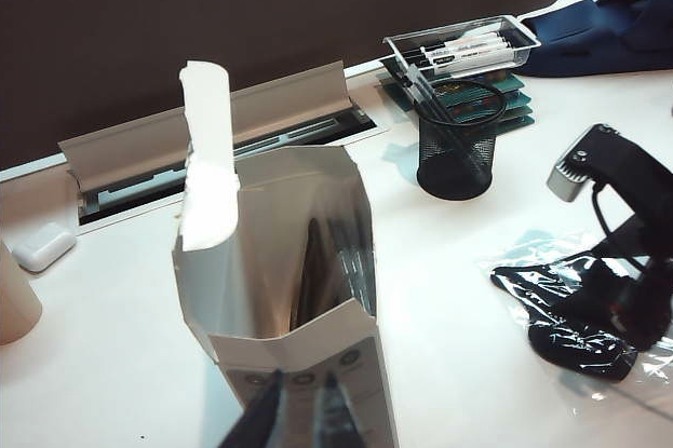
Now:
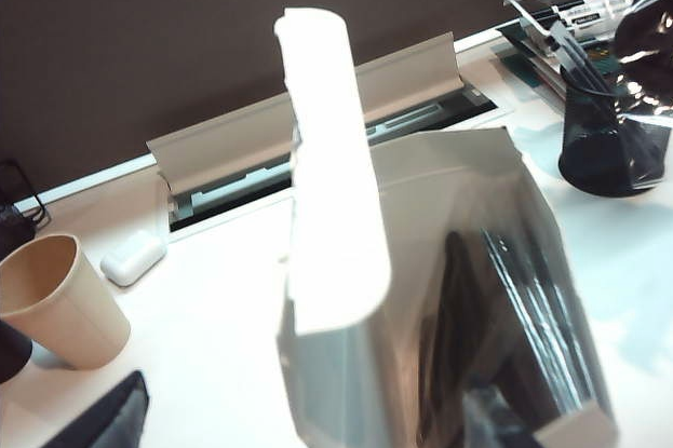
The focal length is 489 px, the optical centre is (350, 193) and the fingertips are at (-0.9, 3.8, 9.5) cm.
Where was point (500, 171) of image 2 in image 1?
[344, 175]
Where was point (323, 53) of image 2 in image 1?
[211, 96]
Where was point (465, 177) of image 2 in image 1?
[320, 179]
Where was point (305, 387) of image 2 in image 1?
[191, 289]
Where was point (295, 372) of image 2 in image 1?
[183, 273]
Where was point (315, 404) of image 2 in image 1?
[199, 299]
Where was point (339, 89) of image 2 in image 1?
[219, 121]
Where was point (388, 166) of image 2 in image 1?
[267, 169]
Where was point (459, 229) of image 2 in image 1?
[317, 216]
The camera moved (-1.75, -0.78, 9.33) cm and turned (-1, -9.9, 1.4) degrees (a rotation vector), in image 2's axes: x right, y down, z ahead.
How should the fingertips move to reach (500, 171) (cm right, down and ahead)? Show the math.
Match in image 1: (344, 175)
Lens distortion: small
Corrected for the turn = (344, 175) rotated by (1, 9.9, -1.4) degrees = (429, 165)
Parallax in x = 429 - 500 = -71 px
Pixels from centre = 429 - 350 = 79 px
Depth = (focal length · move right - pixels from centre · move ahead) / parallax = (489 · (-1.75) - 79 · 9.33) / (-71) = (-855.75 - 737.07) / (-71) = -1592.82 / (-71) = 22.4 cm
Right of the camera = (x - centre x) · depth / focal length = (500 - 350) · 22.4 / 489 = 6.9 cm
Down from the camera = (y - centre y) · depth / focal length = (171 - 193) · 22.4 / 489 = -1.0 cm
Offset = (right, down, depth) - fingertips = (6.9, -1.0, 22.4) - (-0.9, 3.8, 9.5) = (7.8, -4.8, 12.9) cm
If I closed now, would that point be between the fingertips? no
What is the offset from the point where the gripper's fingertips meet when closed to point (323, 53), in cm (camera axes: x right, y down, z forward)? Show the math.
Match in image 1: (211, 96)
Lens distortion: small
Corrected for the turn = (211, 96) rotated by (1, 9.9, -1.4) degrees = (296, 93)
Parallax in y = 93 - 53 = 40 px
Pixels from centre = 93 - 193 = -100 px
Depth = (focal length · move down - pixels from centre · move ahead) / parallax = (489 · (-0.78) - (-100) · 9.33) / 40 = (-381.42 - (-933)) / 40 = 551.58 / 40 = 13.8 cm
Right of the camera = (x - centre x) · depth / focal length = (323 - 350) · 13.8 / 489 = -0.8 cm
Down from the camera = (y - centre y) · depth / focal length = (53 - 193) · 13.8 / 489 = -4.0 cm
Offset = (right, down, depth) - fingertips = (-0.8, -4.0, 13.8) - (-0.9, 3.8, 9.5) = (0.1, -7.8, 4.3) cm
If I closed now, would that point be between the fingertips? no
